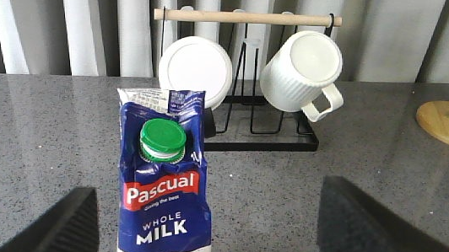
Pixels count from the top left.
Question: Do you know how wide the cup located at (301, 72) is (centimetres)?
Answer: about 10.0 cm

